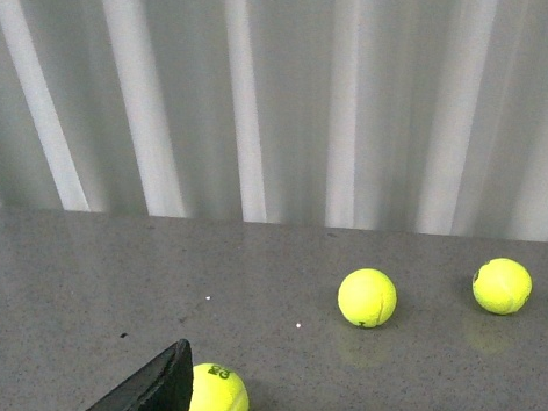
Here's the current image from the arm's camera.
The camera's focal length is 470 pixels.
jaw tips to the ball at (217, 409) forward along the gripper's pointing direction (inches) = 7
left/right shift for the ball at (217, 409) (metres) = left: 0.10
